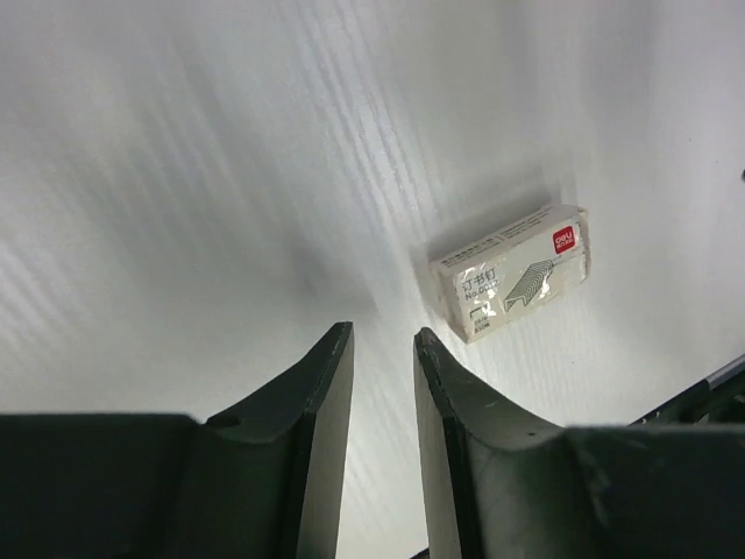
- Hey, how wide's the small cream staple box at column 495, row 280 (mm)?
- 32 millimeters
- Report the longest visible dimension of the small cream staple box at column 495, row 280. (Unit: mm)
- 59 millimeters
